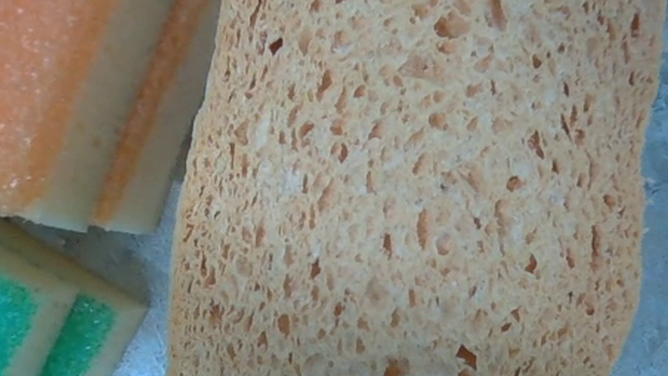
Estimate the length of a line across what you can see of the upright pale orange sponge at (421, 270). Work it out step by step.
True size ≈ 6.4 cm
Edge pixels: (173, 248), (639, 290)
Size in the image = √((639 − 173)² + (290 − 248)²) = 468 px
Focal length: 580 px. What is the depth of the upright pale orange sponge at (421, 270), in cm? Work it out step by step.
Distance = focal length × true size / size in the image = 580 × 6.4 / 468 = 7.9 cm
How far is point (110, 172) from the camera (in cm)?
10.4
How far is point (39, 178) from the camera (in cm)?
8.8
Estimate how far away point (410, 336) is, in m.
0.074
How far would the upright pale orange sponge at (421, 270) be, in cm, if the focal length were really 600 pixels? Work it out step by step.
Distance = focal length × true size / size in the image = 600 × 6.4 / 468 = 8.2 cm
